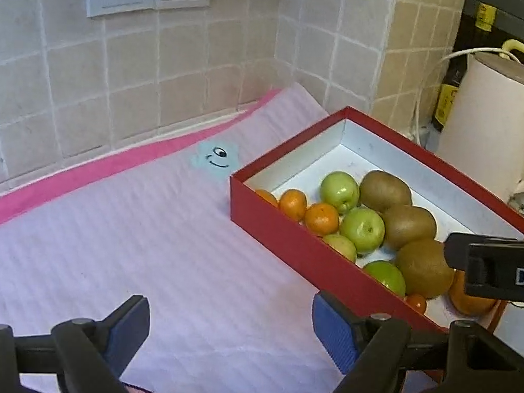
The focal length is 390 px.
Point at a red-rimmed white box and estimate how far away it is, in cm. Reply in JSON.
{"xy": [349, 141], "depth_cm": 52.7}
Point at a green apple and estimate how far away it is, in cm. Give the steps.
Location: (337, 190)
Opposite edges: (330, 204), (352, 176)
Apparent size = √((352 - 330)² + (204 - 176)²) = 36 px
True size ≈ 4.2 cm
Distance from the camera = focal length × true size / apparent size = 390 × 4.2 / 36 = 45.5 cm
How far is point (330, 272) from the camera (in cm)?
34.8
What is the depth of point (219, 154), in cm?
51.7
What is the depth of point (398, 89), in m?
0.527
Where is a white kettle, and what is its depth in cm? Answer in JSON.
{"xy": [504, 101], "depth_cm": 41.2}
